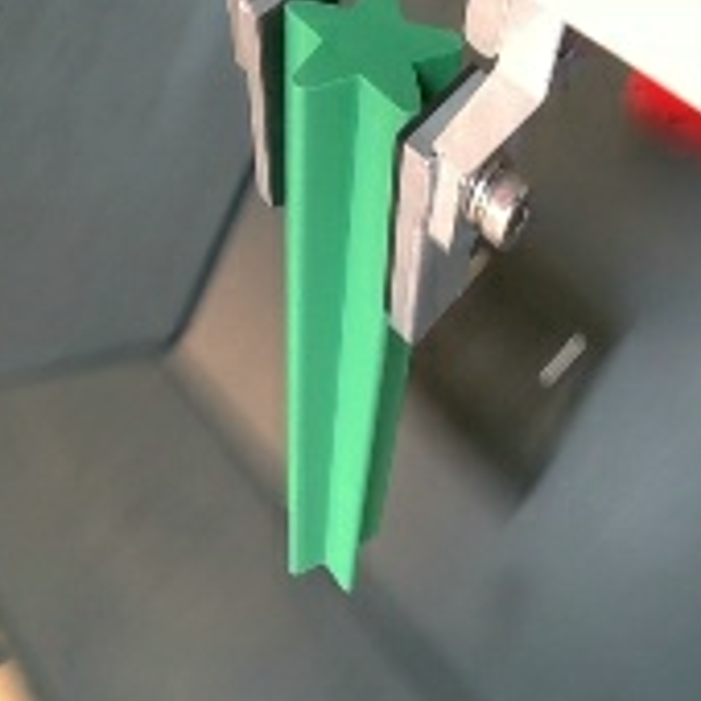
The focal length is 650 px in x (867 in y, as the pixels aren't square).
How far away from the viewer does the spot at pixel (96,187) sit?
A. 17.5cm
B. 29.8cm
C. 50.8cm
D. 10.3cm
C
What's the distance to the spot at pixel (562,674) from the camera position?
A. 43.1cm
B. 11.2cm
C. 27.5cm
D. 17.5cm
A
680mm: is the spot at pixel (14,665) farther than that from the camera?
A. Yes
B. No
B
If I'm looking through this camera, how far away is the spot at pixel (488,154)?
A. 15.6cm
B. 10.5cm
B
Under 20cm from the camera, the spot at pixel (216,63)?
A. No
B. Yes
A
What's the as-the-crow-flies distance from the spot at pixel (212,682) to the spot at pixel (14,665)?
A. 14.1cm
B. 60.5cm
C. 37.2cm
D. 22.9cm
A
